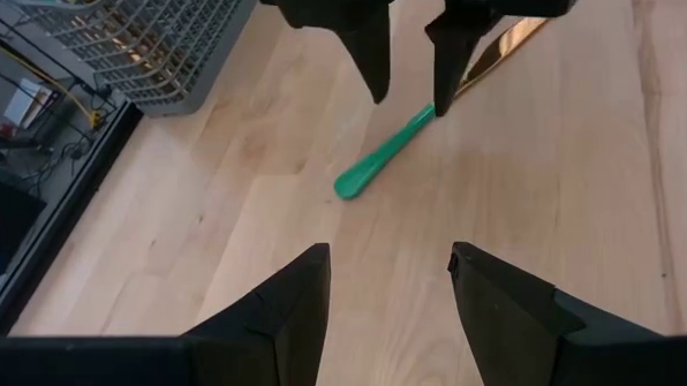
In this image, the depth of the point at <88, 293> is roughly 13.2 inches.
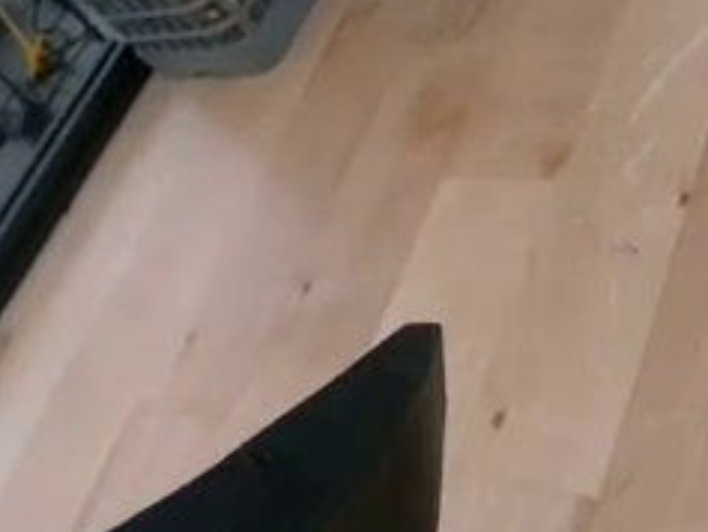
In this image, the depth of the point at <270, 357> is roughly 13.6 inches.
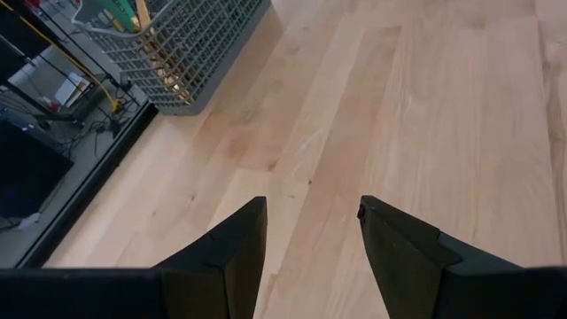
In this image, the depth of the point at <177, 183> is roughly 13.9 inches.
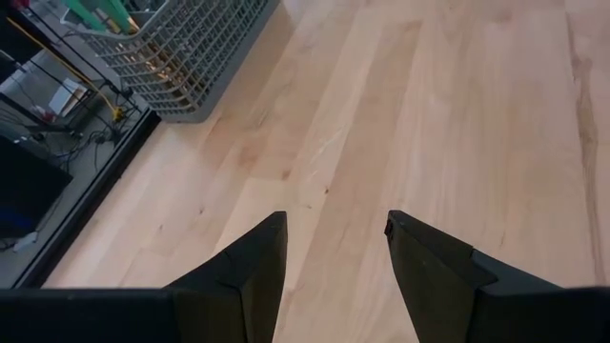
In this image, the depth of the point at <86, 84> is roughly 95.2 inches.
